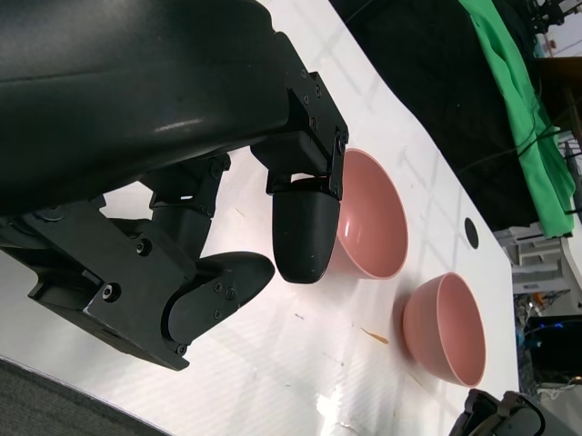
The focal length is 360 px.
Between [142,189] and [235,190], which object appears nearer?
[142,189]

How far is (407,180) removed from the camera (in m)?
0.520

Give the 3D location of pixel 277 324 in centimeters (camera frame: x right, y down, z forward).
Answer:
(-1.4, 8.4, 28.3)

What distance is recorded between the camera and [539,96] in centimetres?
97.3

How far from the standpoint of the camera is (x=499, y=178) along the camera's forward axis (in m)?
0.912

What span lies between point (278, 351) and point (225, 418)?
6.1 centimetres

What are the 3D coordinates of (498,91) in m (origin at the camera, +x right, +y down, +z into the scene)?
(0.425, -0.266, 0.749)

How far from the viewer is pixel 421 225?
51.1cm

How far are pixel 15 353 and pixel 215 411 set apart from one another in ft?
0.386

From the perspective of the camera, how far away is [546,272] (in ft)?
4.162

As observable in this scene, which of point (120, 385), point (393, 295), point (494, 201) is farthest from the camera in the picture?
point (494, 201)

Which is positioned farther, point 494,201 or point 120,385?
point 494,201

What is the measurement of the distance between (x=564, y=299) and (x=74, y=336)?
303.4cm

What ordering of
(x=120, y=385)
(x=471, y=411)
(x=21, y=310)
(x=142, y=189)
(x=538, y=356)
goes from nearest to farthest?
1. (x=21, y=310)
2. (x=120, y=385)
3. (x=142, y=189)
4. (x=471, y=411)
5. (x=538, y=356)

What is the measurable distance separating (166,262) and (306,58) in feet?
1.223

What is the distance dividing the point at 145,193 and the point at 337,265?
158mm

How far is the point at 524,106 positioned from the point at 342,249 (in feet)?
2.442

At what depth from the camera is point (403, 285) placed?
0.434 m

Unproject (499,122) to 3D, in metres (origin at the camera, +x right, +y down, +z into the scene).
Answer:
(0.458, -0.216, 0.803)

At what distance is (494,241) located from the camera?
2.429ft

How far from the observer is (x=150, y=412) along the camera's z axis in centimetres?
20.2

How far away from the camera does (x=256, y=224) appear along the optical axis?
0.962 ft

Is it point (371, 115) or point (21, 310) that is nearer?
point (21, 310)
